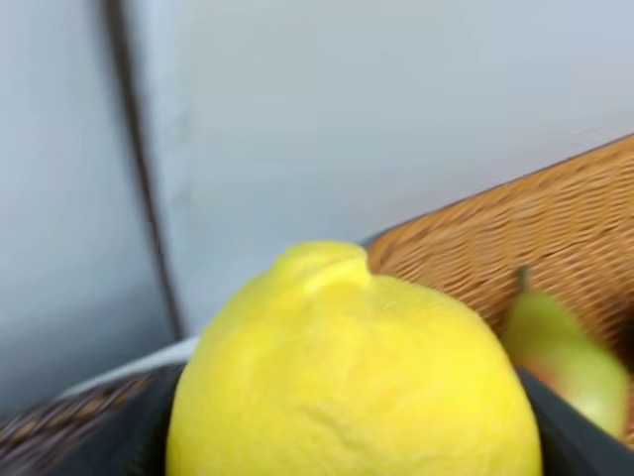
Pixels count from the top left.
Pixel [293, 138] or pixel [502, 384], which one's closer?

Checking pixel [502, 384] against pixel [293, 138], the one with less depth is pixel [502, 384].

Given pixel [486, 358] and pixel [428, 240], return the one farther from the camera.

From the camera's viewpoint, the farther of pixel [486, 358] and pixel [428, 240] is pixel [428, 240].

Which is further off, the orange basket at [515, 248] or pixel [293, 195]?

Of the orange basket at [515, 248] and pixel [293, 195], the camera is farther from the orange basket at [515, 248].

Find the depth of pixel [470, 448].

The distance between the lens and pixel [470, 448] is 7.7 cm.

